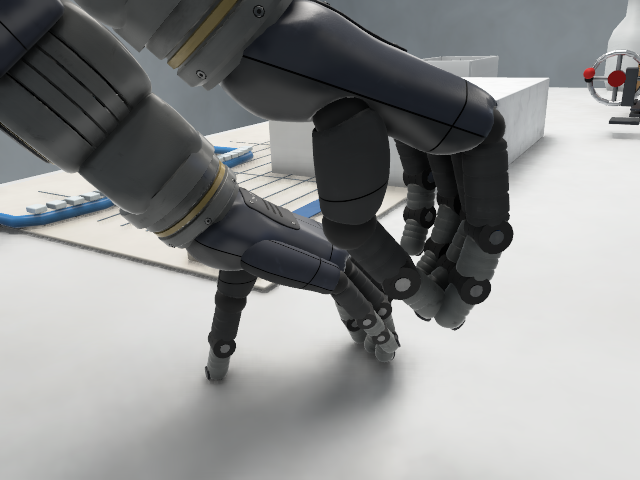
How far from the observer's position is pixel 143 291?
0.55m

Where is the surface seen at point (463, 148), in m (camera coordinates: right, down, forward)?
(0.055, -0.035, 0.210)

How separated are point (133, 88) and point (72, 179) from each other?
794 mm

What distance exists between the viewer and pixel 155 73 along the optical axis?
3.58 m

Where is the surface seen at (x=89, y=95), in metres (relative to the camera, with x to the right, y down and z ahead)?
(-0.111, -0.070, 0.265)

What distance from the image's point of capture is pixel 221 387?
1.280 feet

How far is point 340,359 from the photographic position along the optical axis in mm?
419

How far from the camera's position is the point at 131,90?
280mm

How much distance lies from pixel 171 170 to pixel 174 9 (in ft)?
0.41

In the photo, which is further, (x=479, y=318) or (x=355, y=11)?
(x=355, y=11)

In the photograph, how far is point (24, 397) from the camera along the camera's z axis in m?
0.39

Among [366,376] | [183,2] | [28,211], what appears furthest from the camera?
[28,211]

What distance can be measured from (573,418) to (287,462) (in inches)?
7.15

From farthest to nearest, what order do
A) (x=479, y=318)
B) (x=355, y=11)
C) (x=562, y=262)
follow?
(x=355, y=11)
(x=562, y=262)
(x=479, y=318)

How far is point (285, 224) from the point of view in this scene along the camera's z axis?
1.111 feet

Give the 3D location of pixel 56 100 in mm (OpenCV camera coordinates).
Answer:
(-123, -65, 257)

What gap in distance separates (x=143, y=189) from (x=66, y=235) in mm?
471

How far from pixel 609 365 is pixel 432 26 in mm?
4422

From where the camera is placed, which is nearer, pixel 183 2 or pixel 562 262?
pixel 183 2

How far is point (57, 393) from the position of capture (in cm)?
39.0

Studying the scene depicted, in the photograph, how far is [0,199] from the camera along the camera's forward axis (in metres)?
0.88

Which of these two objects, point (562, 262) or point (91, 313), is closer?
point (91, 313)

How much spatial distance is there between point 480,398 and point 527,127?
86.1cm
